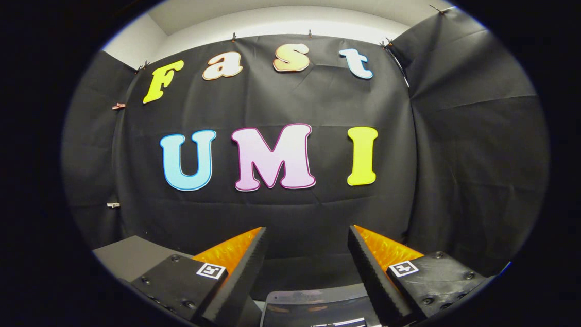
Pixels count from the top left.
Distance of the spot at pixel x=203, y=57 from the lens? Use centimeters. Answer in JSON. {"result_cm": 78.9}
Estimate the true distance between the spot at pixel x=290, y=263 and the spot at pixel x=255, y=177. Use centimeters. Answer in JSON. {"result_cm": 51.1}
What's the distance from my viewpoint to the spot at pixel x=409, y=105? Use centimeters. Answer in JSON. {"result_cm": 77.3}
From where this photo was taken, how far away is the spot at pixel x=172, y=145? Use centimeters. Answer in JSON. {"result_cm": 73.8}
How far into the scene is the spot at pixel x=255, y=177, counting from the camera? Use centimeters. Answer in JSON. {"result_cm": 73.9}
If I'm looking through this camera, how far away is the spot at pixel x=370, y=158? Use centimeters. Answer in JSON. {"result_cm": 74.4}
